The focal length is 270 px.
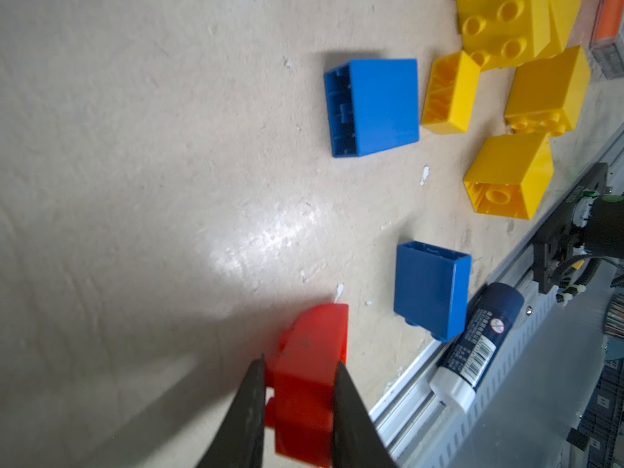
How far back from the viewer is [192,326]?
0.306 ft

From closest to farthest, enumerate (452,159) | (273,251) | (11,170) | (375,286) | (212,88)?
1. (11,170)
2. (212,88)
3. (273,251)
4. (375,286)
5. (452,159)

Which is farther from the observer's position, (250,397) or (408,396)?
(408,396)

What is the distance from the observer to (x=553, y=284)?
303 millimetres

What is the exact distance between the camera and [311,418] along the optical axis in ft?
0.273

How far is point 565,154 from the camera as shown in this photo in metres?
0.282

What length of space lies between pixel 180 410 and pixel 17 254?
6.9 cm

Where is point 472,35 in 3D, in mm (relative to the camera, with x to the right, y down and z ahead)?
(86, -99, 143)

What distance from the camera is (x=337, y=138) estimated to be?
0.110 m

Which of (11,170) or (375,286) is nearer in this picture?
(11,170)

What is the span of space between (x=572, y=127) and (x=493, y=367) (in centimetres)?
19.8

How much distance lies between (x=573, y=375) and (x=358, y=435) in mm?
624

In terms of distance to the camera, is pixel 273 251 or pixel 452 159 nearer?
pixel 273 251

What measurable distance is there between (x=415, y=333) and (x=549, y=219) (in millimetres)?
221

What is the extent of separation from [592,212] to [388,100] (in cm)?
31.4

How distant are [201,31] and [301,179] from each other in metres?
0.056

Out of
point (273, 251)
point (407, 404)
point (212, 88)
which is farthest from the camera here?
point (407, 404)

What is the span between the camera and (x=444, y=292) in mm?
134

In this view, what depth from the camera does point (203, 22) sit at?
7.8 cm

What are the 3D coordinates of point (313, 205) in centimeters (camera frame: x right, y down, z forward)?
(0.0, -1.2, 11.3)

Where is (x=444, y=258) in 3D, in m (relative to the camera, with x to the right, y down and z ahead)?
(0.064, 0.011, 0.131)

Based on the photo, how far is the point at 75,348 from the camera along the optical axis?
0.075 metres

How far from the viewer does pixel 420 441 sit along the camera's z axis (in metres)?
0.204
